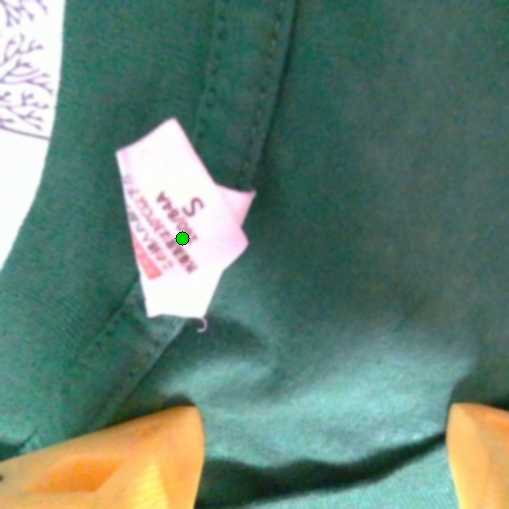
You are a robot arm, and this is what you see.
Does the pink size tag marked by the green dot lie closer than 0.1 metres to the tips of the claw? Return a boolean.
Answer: true
